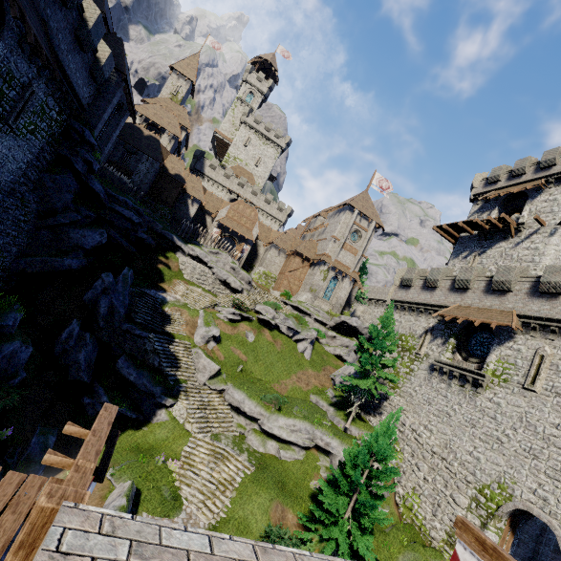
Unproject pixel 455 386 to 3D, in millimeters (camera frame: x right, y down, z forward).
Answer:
(12363, 7527, 21467)

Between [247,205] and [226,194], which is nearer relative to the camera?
[247,205]

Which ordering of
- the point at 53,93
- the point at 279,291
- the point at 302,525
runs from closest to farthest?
1. the point at 302,525
2. the point at 53,93
3. the point at 279,291

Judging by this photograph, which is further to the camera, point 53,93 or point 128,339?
point 128,339

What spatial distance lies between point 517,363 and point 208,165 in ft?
179

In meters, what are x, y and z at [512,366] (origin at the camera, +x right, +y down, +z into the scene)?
(14.46, 5.38, 18.94)

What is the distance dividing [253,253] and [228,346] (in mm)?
23768

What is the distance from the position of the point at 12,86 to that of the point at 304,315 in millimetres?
33560

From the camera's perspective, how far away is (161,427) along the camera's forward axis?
1900cm

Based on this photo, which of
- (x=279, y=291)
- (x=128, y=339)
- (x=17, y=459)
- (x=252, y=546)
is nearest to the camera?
(x=252, y=546)

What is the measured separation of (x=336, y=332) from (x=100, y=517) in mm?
39293

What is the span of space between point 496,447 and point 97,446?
21536mm

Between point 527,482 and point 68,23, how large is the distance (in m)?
32.8

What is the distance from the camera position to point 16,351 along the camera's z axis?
15.2 meters

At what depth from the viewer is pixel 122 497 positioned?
41.4ft

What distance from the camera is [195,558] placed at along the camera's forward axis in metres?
2.44

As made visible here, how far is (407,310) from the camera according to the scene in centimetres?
2901

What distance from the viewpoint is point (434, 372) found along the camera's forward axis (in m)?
23.2

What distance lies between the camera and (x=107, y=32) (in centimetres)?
2399

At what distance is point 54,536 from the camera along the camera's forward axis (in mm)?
2094

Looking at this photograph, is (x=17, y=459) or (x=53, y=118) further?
(x=53, y=118)

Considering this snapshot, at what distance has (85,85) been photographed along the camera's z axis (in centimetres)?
1932

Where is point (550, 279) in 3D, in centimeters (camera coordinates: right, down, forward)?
(1640, -3, 1864)
